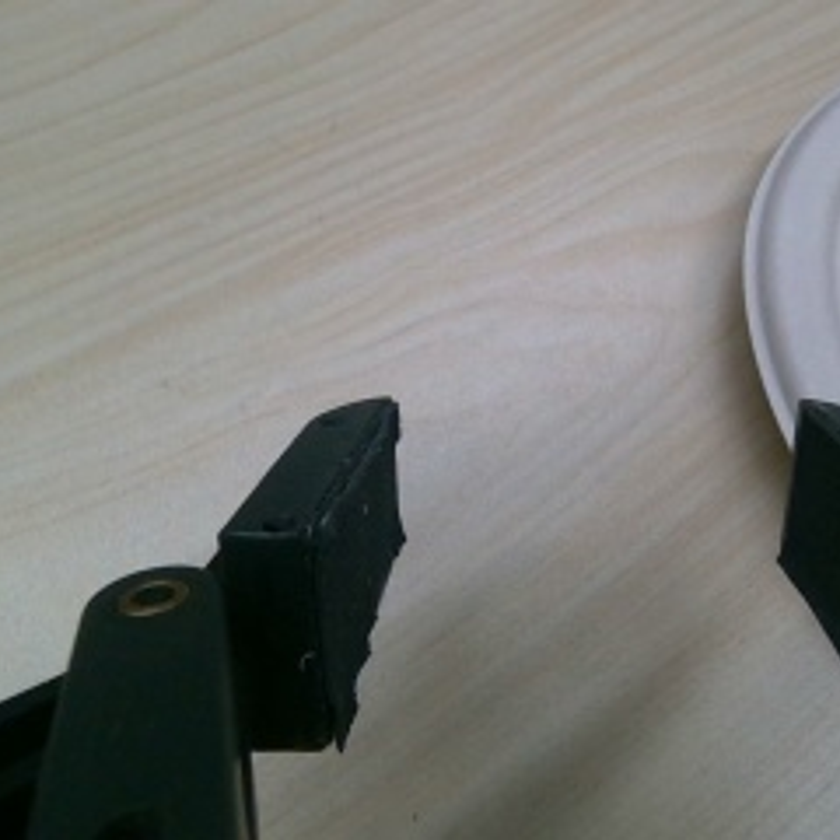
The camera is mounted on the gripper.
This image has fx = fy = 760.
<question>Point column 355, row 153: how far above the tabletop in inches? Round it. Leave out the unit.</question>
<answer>0</answer>
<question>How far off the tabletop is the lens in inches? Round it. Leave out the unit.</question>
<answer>5</answer>
